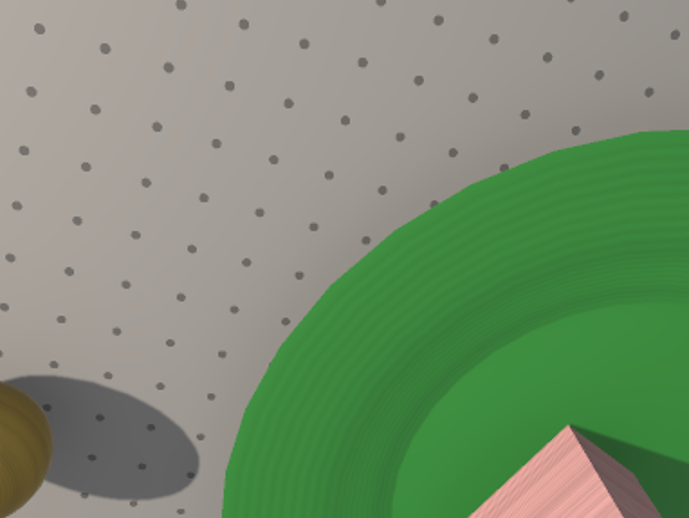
How far off is pixel (581, 325) from whoever took this picture? Answer: 21.1 centimetres
Verify: the plate at (641, 340) has smaller depth from the camera than pixel (278, 91). Write 1 for yes and 0 for no. Answer: 0
Estimate how far from the lens pixel (186, 105) is. Answer: 18.4 centimetres
Depth of pixel (345, 103) from the viewer? Answer: 18.6 centimetres
I'd like to know the distance between pixel (581, 325) and the plate at (641, 340). Answer: 2.1 centimetres
